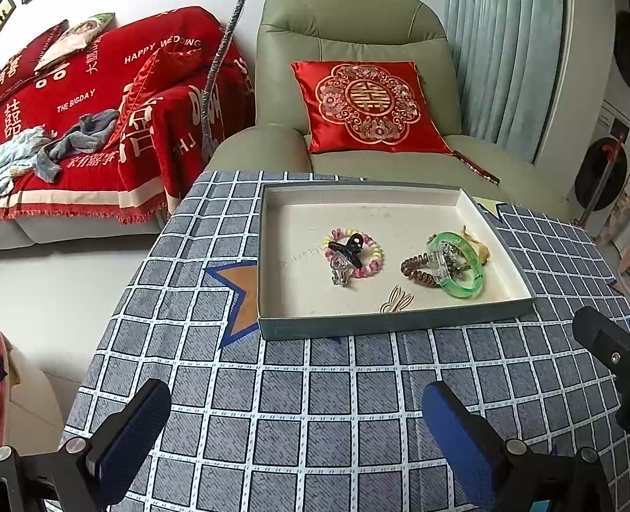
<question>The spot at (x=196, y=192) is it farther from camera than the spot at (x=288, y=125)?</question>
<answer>No.</answer>
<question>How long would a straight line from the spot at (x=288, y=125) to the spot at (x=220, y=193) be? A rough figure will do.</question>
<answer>Approx. 26 inches.</answer>
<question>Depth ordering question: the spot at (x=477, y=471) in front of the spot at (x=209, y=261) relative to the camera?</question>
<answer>Yes.</answer>
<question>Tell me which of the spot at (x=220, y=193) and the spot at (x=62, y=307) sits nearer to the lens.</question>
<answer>The spot at (x=220, y=193).</answer>
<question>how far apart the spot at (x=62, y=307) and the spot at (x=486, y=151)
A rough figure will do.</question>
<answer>Approx. 66 inches.</answer>
